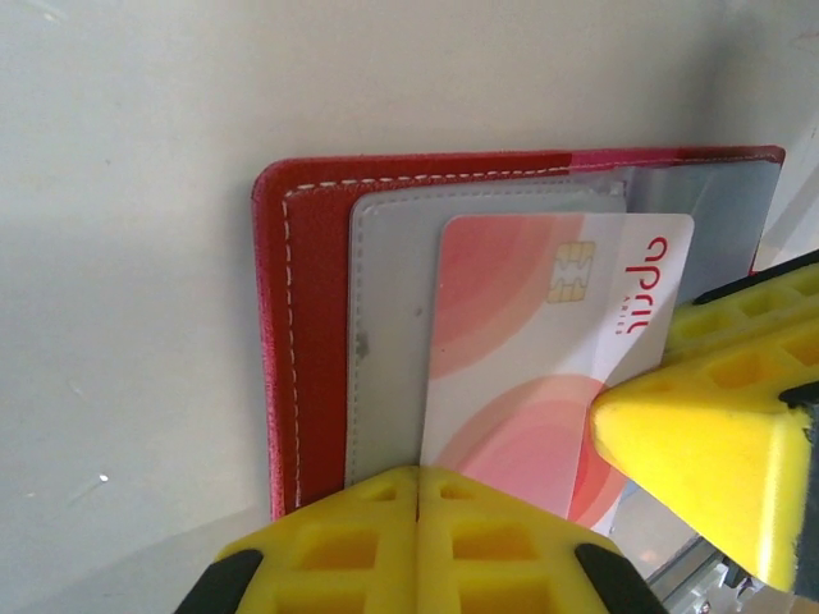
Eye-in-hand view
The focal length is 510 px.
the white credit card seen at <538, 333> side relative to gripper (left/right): right
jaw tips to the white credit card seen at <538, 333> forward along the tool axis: 1.1 centimeters
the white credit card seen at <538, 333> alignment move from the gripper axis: right 2.1 centimeters, up 2.8 centimeters
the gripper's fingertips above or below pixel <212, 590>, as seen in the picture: above
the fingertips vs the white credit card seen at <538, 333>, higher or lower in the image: lower
